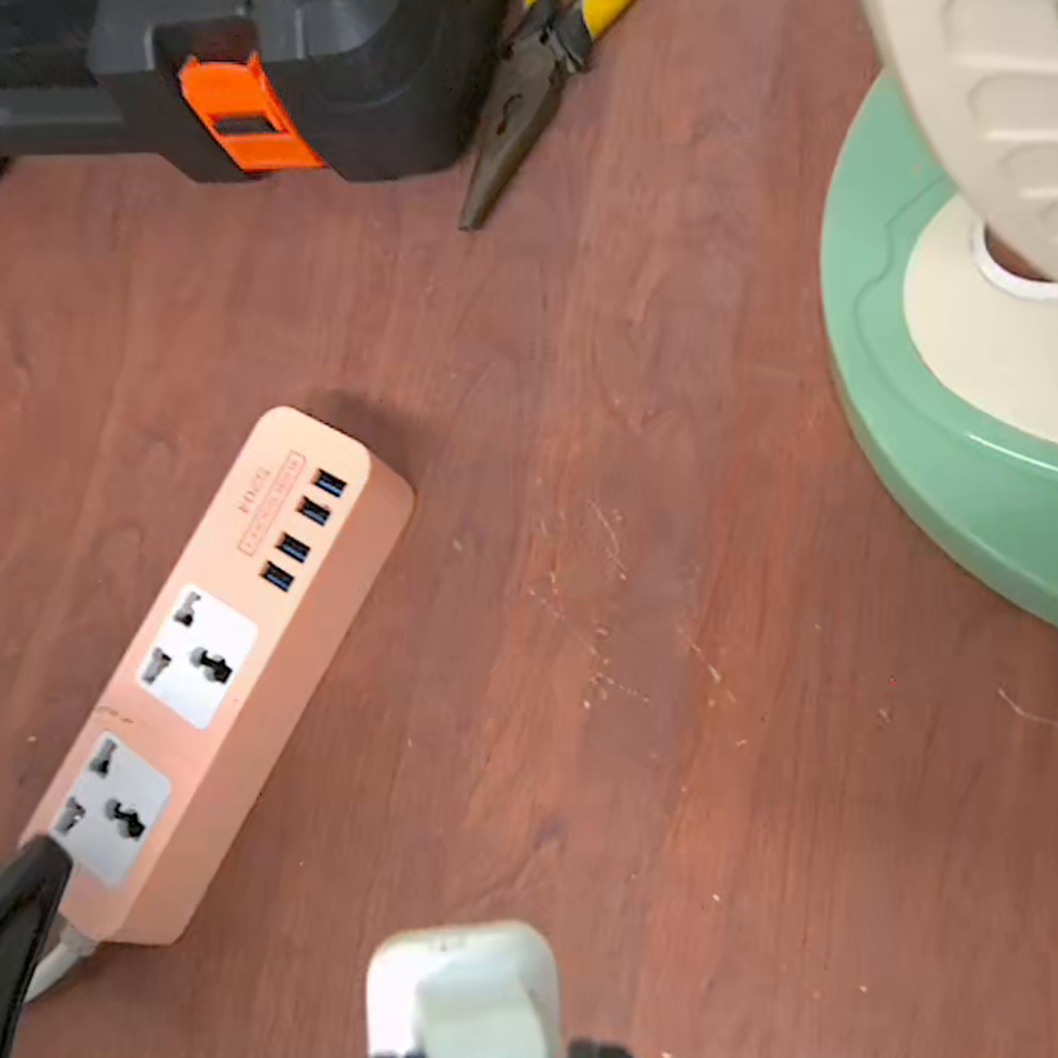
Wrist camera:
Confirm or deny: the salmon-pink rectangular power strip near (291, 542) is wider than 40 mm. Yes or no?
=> Yes
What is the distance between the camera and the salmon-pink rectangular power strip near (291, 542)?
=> 13.0 in
